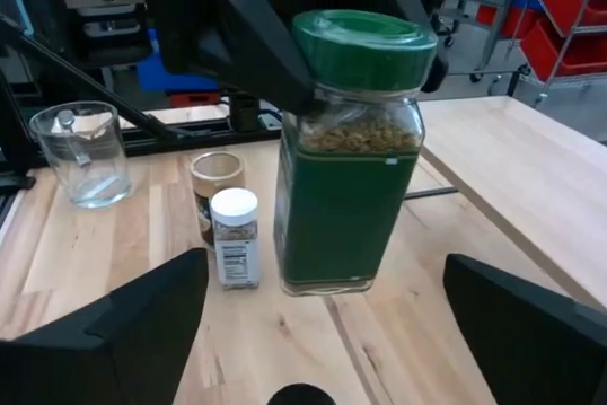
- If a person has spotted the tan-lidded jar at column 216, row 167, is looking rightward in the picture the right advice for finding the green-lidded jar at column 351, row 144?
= yes
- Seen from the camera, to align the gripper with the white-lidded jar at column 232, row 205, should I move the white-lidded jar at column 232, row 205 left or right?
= right
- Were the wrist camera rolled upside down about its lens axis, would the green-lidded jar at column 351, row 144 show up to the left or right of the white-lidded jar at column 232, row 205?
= left
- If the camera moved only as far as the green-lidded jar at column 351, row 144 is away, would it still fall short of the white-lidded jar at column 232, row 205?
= yes
